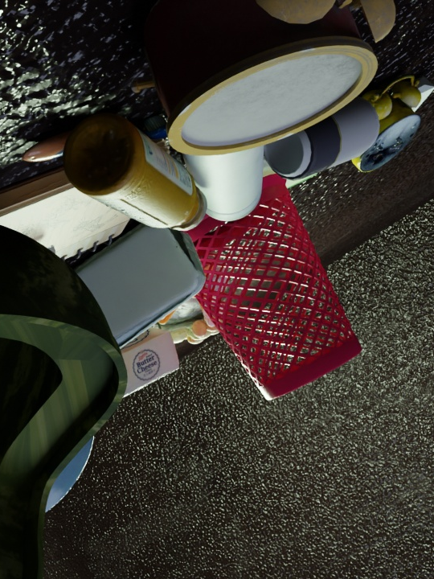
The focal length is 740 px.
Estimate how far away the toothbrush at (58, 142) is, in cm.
51.3
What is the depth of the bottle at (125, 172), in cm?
53.6
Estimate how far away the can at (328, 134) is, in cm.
73.2
